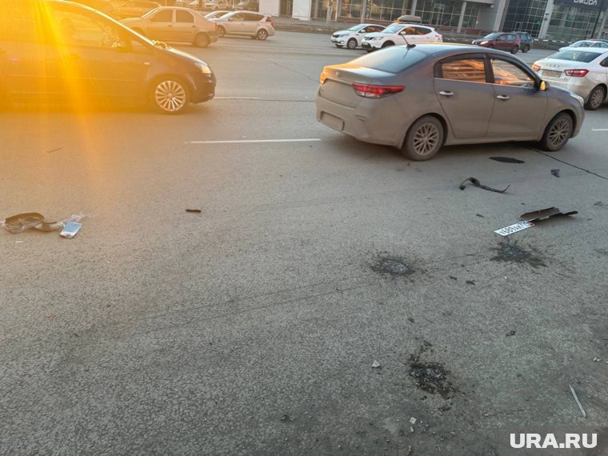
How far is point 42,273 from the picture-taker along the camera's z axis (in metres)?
3.79

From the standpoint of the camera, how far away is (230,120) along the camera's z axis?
357 inches

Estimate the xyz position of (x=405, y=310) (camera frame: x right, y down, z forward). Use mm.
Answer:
(803, 657, 3654)

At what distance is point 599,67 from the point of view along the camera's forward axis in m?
14.0

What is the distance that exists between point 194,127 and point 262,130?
1248 millimetres

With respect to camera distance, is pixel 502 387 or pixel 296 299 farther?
pixel 296 299

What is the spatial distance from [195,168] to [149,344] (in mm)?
3651

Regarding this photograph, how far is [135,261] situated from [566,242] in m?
4.50

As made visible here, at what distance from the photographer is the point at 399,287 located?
156 inches

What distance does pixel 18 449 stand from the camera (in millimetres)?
2354

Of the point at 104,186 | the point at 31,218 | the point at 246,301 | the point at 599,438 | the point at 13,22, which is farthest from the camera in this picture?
the point at 13,22

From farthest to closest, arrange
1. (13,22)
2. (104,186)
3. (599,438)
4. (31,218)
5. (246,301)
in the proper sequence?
(13,22), (104,186), (31,218), (246,301), (599,438)

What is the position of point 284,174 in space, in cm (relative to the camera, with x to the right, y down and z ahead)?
(-27, -74, 644)

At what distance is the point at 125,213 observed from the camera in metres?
4.91

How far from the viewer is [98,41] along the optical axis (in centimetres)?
855

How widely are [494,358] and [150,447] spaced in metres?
2.30

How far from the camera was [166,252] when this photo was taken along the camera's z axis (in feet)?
13.9

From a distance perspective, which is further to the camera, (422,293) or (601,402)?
(422,293)

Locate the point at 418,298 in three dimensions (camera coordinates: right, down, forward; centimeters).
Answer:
(95, 58, 383)

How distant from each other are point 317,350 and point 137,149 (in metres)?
5.01

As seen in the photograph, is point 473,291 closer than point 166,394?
No

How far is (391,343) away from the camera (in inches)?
129

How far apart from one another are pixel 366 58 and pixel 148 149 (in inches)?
156
